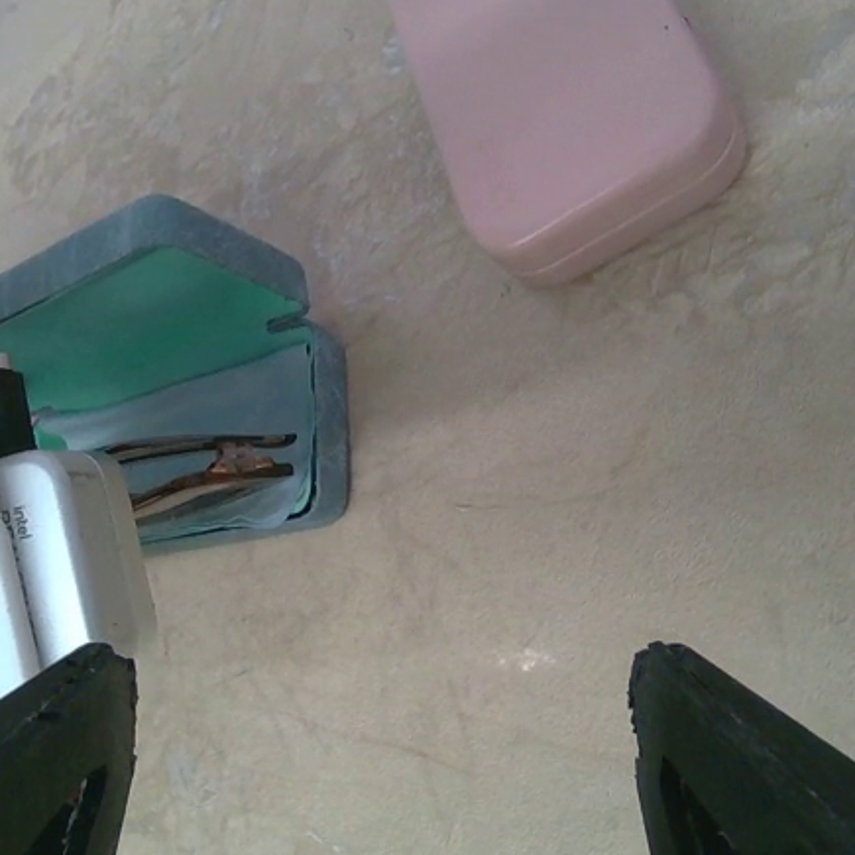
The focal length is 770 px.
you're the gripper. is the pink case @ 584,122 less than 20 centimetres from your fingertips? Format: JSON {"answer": true}
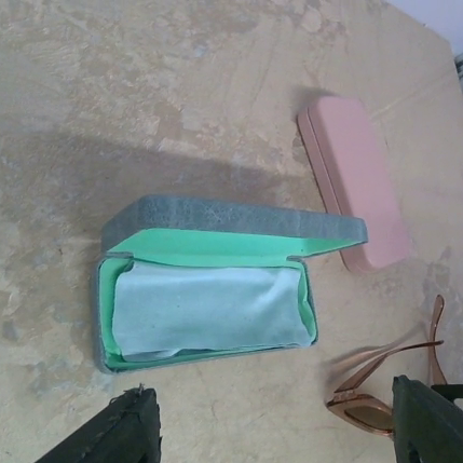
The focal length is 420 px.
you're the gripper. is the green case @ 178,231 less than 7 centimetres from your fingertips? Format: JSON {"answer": false}
